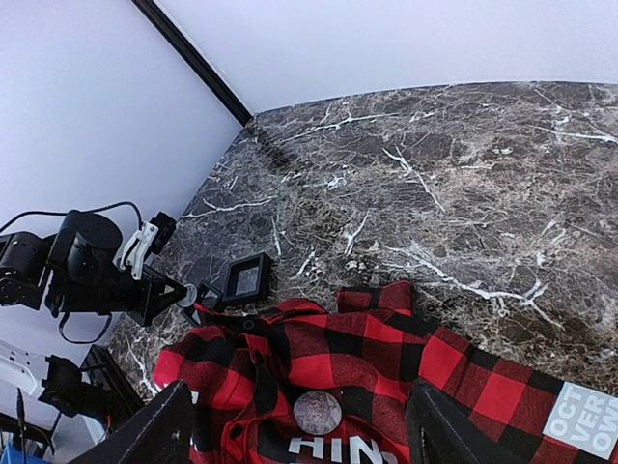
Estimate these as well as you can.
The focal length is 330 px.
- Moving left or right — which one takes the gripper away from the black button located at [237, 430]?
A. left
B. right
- B
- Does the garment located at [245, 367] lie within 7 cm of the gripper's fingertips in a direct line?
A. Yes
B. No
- B
